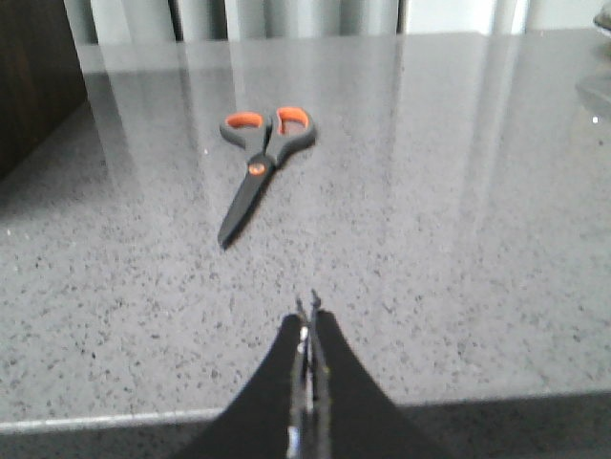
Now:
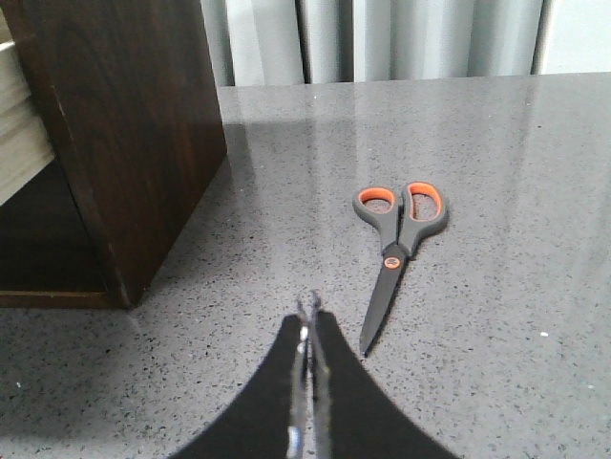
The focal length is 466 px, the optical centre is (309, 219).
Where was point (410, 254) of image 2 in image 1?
[276, 163]
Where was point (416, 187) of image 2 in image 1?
[285, 113]
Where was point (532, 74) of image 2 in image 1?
[398, 34]
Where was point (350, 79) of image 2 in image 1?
[224, 38]
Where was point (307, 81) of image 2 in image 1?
[179, 40]
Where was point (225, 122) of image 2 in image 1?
[86, 73]
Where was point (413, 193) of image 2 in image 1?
[284, 120]
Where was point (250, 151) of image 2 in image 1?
[109, 94]
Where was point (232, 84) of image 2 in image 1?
[95, 41]
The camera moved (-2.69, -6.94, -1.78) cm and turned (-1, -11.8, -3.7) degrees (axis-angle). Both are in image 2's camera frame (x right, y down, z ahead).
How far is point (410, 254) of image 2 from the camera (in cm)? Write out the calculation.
Match in image 1: (276, 163)
Lens distortion: small
Corrected for the turn = (276, 163) rotated by (1, 11.8, 3.7) degrees = (376, 155)
Shift in y = 155 - 254 = -99 px
Pixels from centre = 155 - 219 = -64 px
Depth = (focal length * move down - pixels from centre * move ahead) / shift = (466 * (-6.94) - (-64) * (-1.78)) / (-99) = (-3234.04 - 113.92) / (-99) = -3347.96 / (-99) = 33.8 cm
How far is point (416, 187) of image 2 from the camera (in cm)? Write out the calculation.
Match in image 1: (285, 113)
Lens distortion: small
Corrected for the turn = (285, 113) rotated by (1, 11.8, 3.7) degrees = (389, 105)
Shift in y = 105 - 187 = -82 px
Pixels from centre = 105 - 219 = -114 px
Depth = (focal length * move down - pixels from centre * move ahead) / shift = (466 * (-6.94) - (-114) * (-1.78)) / (-82) = (-3234.04 - 202.92) / (-82) = -3436.96 / (-82) = 41.9 cm
